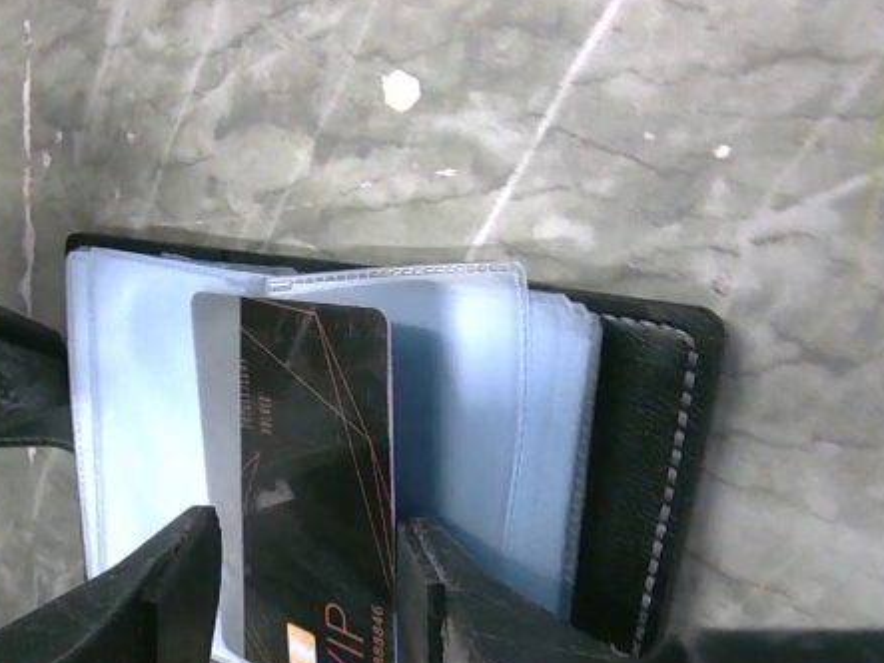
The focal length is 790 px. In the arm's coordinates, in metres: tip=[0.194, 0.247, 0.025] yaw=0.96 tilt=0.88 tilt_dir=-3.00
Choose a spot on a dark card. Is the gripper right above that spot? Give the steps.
Dark card: at (312, 360)
Where the gripper would land: (328, 515)
Gap right in the picture ≈ -0.003 m
Gap up in the picture ≈ 0.031 m
Picture right, in the arm's axes = (cos(yaw), sin(yaw)) = (cos(0.96), sin(0.96)) = (0.574, 0.819)
Picture up, in the arm's axes = (-sin(yaw), cos(yaw)) = (-0.819, 0.574)
Move = gap right * picture right + gap up * picture up = -0.003 * (0.574, 0.819) + 0.031 * (-0.819, 0.574) = (-0.027, 0.015) m
Target = tip + move = (0.194, 0.247) + (-0.027, 0.015) = (0.167, 0.262) m
Length of the move = sqrt((-0.027)^2 + 0.015^2) = 0.031 m
Lined up (within 0.02 m)? 0.031 >= 0.02, so no
